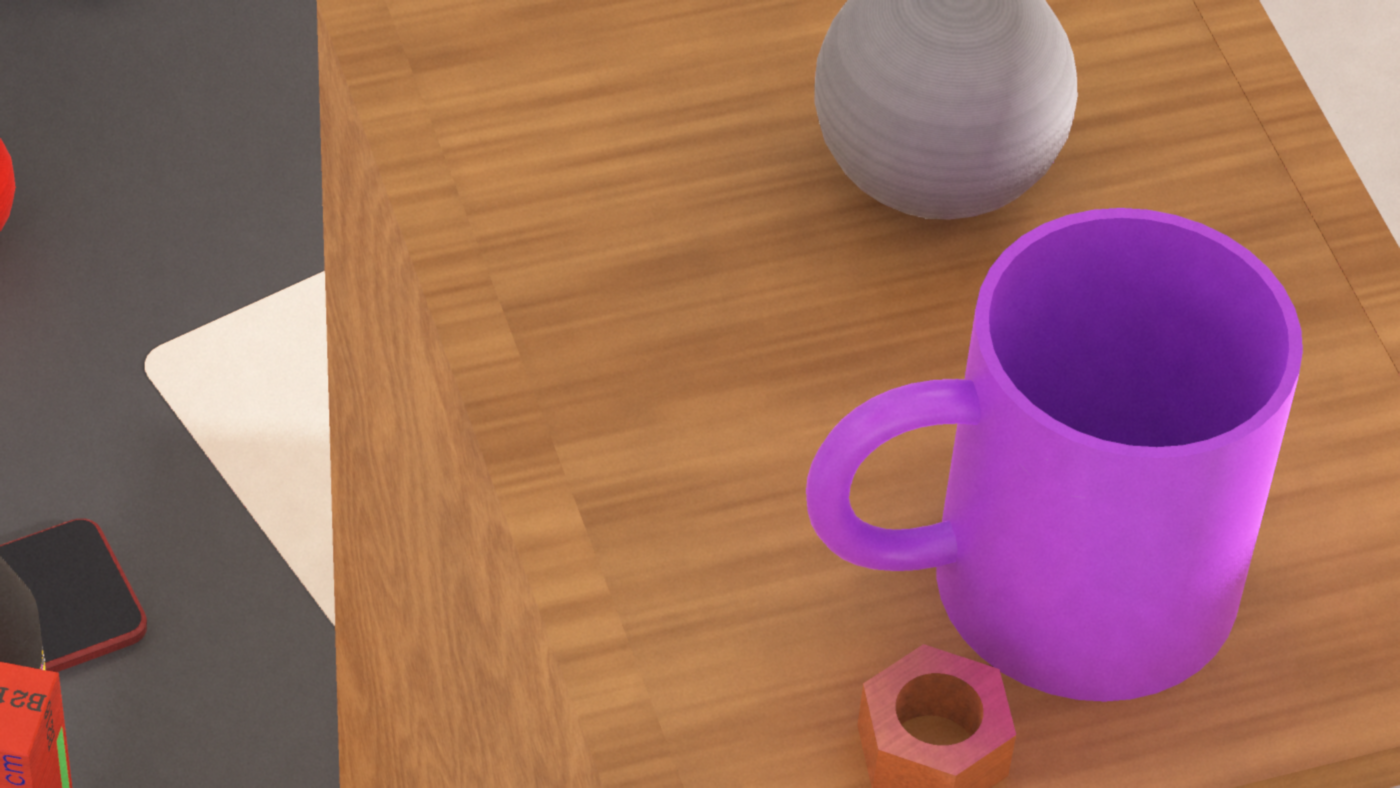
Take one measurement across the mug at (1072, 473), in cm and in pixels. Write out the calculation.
Real size ≈ 11.5 cm
Edges: (959, 632), (1237, 243)
Size in pixels = √((1237 - 959)² + (632 - 243)²) = 478 px
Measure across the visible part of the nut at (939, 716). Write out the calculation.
Real size ≈ 3.5 cm
Edges: (859, 716), (1011, 716)
Size in pixels = 1011 - 859 = 152 px
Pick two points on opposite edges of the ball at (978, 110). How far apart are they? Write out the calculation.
Real size ≈ 6.5 cm
Edges: (816, 110), (1074, 110)
Size in pixels = 1074 - 816 = 258 px
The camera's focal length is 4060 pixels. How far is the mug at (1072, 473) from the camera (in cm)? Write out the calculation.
Depth = focal length · real size / size in pixels = 4060 · 11.5 / 478 = 97.7 cm
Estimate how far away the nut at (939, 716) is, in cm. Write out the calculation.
Depth = focal length · real size / size in pixels = 4060 · 3.5 / 152 = 93.5 cm
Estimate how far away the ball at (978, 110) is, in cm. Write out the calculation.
Depth = focal length · real size / size in pixels = 4060 · 6.5 / 258 = 102.3 cm
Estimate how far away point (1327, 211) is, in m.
1.055
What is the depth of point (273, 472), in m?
1.787
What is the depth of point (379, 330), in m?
1.099
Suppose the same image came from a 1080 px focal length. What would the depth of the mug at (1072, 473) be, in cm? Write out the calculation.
Depth = focal length · real size / size in pixels = 1080 · 11.5 / 478 = 26.0 cm
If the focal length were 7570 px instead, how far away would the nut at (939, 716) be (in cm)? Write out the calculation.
Depth = focal length · real size / size in pixels = 7570 · 3.5 / 152 = 174.3 cm
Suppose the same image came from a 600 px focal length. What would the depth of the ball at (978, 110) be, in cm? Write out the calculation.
Depth = focal length · real size / size in pixels = 600 · 6.5 / 258 = 15.1 cm
